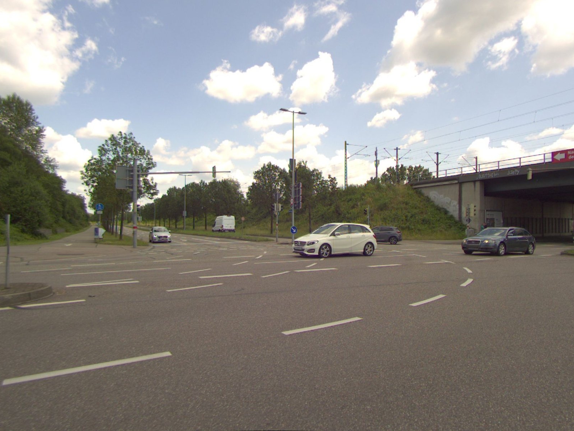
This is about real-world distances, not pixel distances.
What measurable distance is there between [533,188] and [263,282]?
4261 centimetres

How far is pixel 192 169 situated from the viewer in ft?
88.5

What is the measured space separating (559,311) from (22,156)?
50377 mm

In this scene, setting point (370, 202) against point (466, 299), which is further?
point (370, 202)

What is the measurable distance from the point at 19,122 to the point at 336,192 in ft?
148

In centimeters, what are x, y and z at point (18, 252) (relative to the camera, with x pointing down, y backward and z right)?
(177, -1732, -1349)

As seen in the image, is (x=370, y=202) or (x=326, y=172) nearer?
(x=370, y=202)

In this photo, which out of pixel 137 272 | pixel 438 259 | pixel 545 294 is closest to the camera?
pixel 545 294

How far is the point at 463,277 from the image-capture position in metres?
9.60

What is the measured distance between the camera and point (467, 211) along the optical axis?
33.9 m

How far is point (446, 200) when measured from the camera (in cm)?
4320

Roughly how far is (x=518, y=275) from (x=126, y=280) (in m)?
10.5

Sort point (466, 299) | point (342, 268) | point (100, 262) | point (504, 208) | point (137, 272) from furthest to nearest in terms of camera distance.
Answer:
point (504, 208) → point (100, 262) → point (342, 268) → point (137, 272) → point (466, 299)

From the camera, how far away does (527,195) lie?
47.3m

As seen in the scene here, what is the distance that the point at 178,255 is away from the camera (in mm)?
15896

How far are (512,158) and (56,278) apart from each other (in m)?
39.0

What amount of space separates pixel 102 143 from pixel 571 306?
112 ft

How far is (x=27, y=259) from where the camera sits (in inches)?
577

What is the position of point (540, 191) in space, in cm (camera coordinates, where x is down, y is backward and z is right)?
(-280, -4452, 3112)

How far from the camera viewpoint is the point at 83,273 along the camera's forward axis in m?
9.53

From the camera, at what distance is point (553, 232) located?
166 feet

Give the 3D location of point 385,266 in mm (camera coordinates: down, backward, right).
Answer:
(1623, -11784, 3244)

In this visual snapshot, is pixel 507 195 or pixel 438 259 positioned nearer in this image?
pixel 438 259
